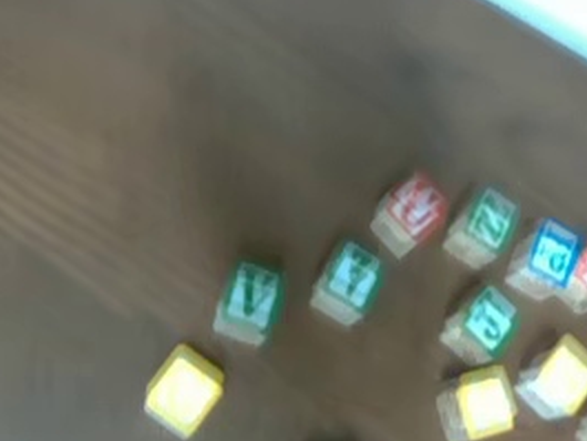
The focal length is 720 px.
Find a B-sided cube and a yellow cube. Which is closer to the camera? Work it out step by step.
B-sided cube: pixel (408, 218), depth ~ 44.5 cm
Yellow cube: pixel (187, 384), depth ~ 37.8 cm
Depths: 37.8 < 44.5
Closer: yellow cube
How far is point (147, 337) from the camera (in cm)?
41.1
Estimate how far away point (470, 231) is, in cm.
45.2
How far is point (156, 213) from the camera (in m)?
0.438
